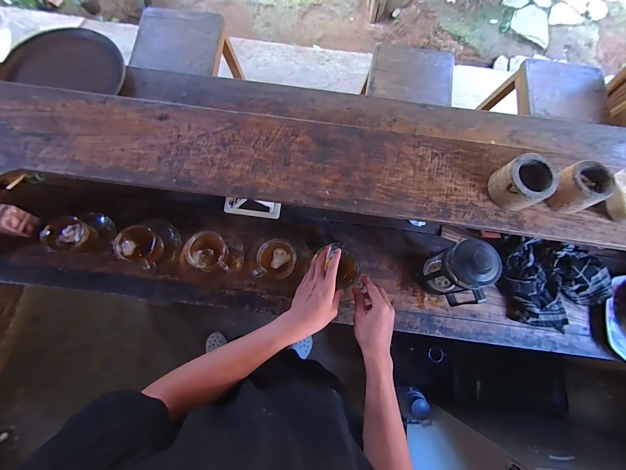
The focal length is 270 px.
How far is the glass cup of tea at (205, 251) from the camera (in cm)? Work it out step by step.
Edges: (182, 252), (228, 252)
Real size ≈ 10.3 cm
Size in the image = 228 - 182 = 46 px
Distance = focal length × real size / size in the image = 270 × 10.3 / 46 = 60.5 cm
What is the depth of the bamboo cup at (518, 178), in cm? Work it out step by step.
Edges: (491, 199), (551, 167)
Real size ≈ 13.1 cm
Size in the image = √((551 - 491)² + (199 - 167)²) = 68 px
Distance = focal length × real size / size in the image = 270 × 13.1 / 68 = 52.0 cm
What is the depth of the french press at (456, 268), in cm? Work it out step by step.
Edges: (421, 272), (502, 272)
Real size ≈ 16.6 cm
Size in the image = 502 - 421 = 81 px
Distance = focal length × real size / size in the image = 270 × 16.6 / 81 = 55.3 cm
